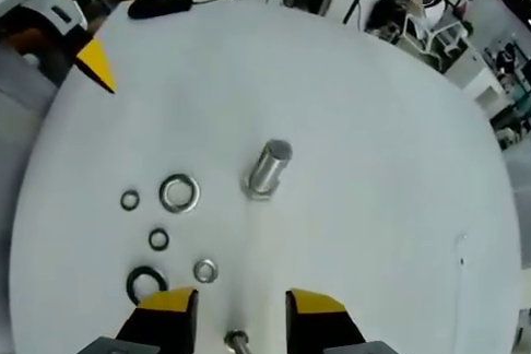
Question: Is a gripper opening of 4 cm too small to fit around the large upright bolt at (266, 166)?
Answer: No.

Question: Which direction in the image, down or up, should the large upright bolt at (266, 166) be moved toward the small bolt at (239, 349)?
Answer: Down.

